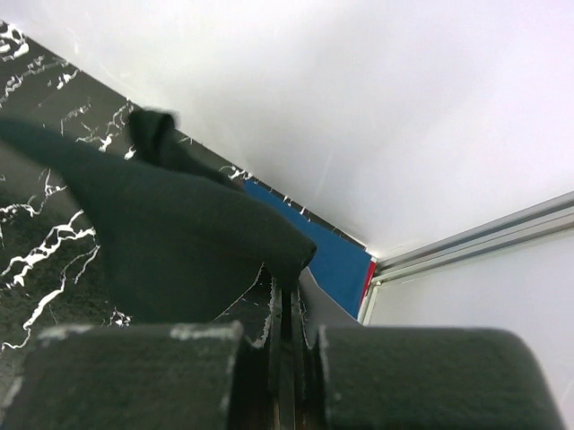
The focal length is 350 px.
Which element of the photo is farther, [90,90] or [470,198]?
[90,90]

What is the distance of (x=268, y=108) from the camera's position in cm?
41.4

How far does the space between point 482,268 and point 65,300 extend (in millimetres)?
491

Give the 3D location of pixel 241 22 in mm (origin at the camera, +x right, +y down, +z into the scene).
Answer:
(-47, -189, 336)

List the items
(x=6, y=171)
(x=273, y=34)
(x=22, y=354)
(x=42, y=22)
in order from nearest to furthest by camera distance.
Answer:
(x=273, y=34) < (x=22, y=354) < (x=6, y=171) < (x=42, y=22)

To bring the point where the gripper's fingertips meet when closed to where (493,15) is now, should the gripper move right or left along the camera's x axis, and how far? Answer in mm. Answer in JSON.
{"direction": "right", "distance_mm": 148}

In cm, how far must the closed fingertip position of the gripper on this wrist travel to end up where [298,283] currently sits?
3.9

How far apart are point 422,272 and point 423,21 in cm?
35.6

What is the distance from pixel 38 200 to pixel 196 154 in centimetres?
20.8

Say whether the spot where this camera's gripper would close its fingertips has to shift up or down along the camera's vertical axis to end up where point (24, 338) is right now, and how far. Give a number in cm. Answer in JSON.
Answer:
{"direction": "down", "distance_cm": 10.8}

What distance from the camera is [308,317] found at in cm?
8.4

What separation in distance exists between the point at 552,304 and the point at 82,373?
0.40 m

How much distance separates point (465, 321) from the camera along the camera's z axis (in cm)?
41.0

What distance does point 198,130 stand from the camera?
1.657 feet

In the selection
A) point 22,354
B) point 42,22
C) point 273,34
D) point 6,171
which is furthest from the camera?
point 42,22

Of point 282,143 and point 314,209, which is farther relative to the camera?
point 314,209

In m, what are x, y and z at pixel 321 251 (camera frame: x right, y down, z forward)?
(0.043, 0.046, 0.495)

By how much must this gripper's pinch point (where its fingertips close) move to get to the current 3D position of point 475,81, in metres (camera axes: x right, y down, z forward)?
(0.157, -0.135, 0.143)

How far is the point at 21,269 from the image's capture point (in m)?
0.39

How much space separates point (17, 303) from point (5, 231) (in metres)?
0.08

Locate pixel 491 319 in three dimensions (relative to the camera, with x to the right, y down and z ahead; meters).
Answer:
(0.218, 0.109, 0.378)

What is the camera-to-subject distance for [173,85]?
1.475ft

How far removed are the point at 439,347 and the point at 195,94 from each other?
46.7 centimetres

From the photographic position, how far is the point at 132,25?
1.292ft

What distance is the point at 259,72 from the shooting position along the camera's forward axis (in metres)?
0.38

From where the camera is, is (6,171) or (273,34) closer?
(273,34)

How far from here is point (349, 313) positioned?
476 mm
